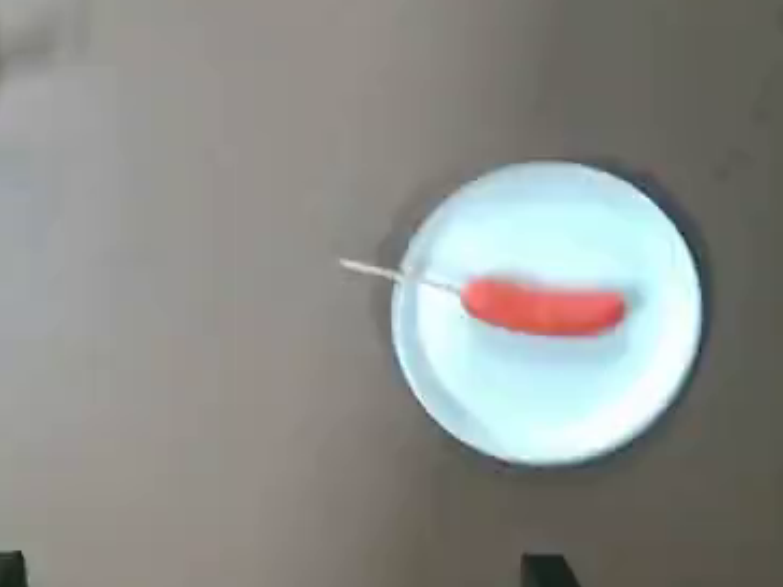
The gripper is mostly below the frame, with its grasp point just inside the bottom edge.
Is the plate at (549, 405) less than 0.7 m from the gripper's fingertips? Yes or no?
Yes
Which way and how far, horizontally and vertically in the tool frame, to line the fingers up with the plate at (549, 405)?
0.148 m right and 0.073 m down
